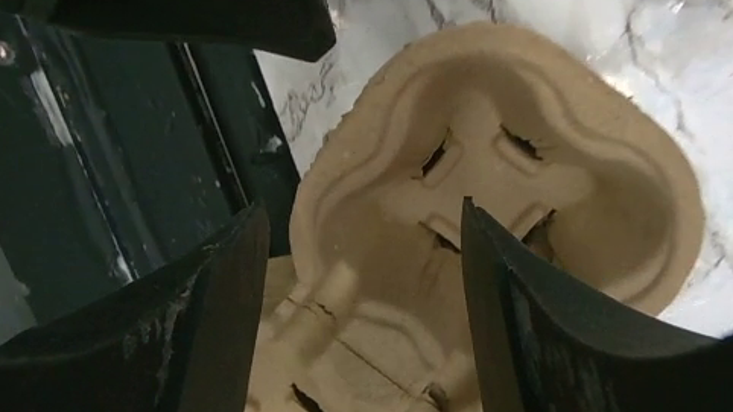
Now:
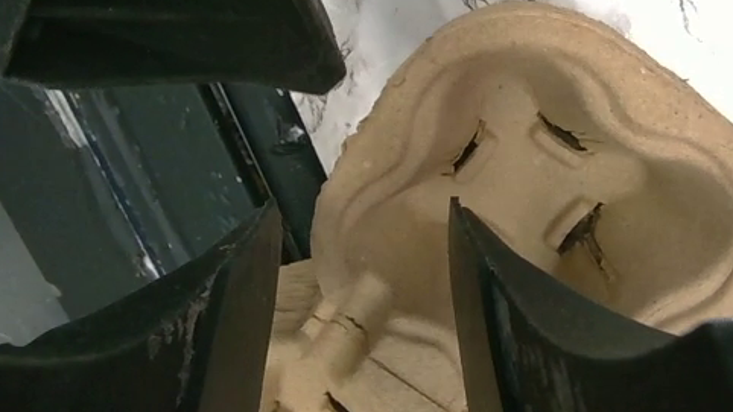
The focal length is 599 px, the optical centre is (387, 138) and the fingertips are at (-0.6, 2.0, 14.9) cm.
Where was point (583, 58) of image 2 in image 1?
[540, 67]
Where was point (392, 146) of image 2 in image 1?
[369, 139]
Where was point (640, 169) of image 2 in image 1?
[590, 179]
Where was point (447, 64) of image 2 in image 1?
[422, 66]
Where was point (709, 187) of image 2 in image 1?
[646, 188]
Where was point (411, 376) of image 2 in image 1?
[375, 358]
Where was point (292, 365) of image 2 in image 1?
[263, 348]
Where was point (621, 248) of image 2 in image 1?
[571, 248]
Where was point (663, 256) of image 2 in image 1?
[607, 253]
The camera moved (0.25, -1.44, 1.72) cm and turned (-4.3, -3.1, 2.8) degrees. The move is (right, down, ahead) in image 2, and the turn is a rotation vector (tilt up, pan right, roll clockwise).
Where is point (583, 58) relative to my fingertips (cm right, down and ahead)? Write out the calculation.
Match in image 1: (540, 67)
Lens distortion: small
Corrected for the turn = (540, 67) rotated by (4.3, 3.1, -2.8) degrees = (572, 11)
Disparity in y = 11 - 58 = -47 px
Pixels from centre = 11 - 138 = -127 px
Depth = (focal length * move down - pixels from centre * move ahead) / disparity = (599 * (-1.44) - (-127) * 1.72) / (-47) = (-862.56 - (-218.44)) / (-47) = -644.12 / (-47) = 13.7 cm
Right of the camera = (x - centre x) * depth / focal length = (583 - 387) * 13.7 / 599 = 4.5 cm
Down from the camera = (y - centre y) * depth / focal length = (58 - 138) * 13.7 / 599 = -1.8 cm
From the fingertips = (right, down, depth) - fingertips = (4.5, -1.8, 13.7) - (-0.6, 2.0, 14.9) = (5.1, -3.8, -1.2) cm
Between the fingers? no
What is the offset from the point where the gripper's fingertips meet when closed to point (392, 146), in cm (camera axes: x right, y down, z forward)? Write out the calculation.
Match in image 1: (369, 139)
Lens distortion: small
Corrected for the turn = (369, 139) rotated by (4.3, 3.1, -2.8) degrees = (400, 94)
Disparity in y = 94 - 146 = -52 px
Pixels from centre = 94 - 138 = -44 px
Depth = (focal length * move down - pixels from centre * move ahead) / disparity = (599 * (-1.44) - (-44) * 1.72) / (-52) = (-862.56 - (-75.68)) / (-52) = -786.88 / (-52) = 15.1 cm
Right of the camera = (x - centre x) * depth / focal length = (392 - 387) * 15.1 / 599 = 0.1 cm
Down from the camera = (y - centre y) * depth / focal length = (146 - 138) * 15.1 / 599 = 0.2 cm
From the fingertips = (right, down, depth) - fingertips = (0.1, 0.2, 15.1) - (-0.6, 2.0, 14.9) = (0.7, -1.8, 0.2) cm
Between the fingers? maybe
